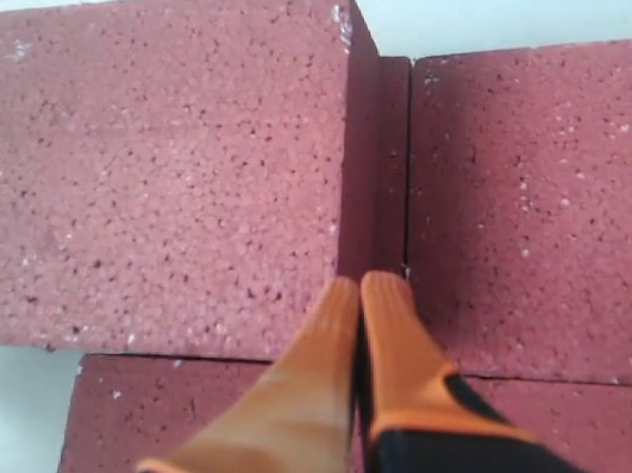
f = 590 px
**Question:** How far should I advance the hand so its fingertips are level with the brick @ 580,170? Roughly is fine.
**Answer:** Approximately 88mm

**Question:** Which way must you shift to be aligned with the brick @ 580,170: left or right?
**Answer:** Right

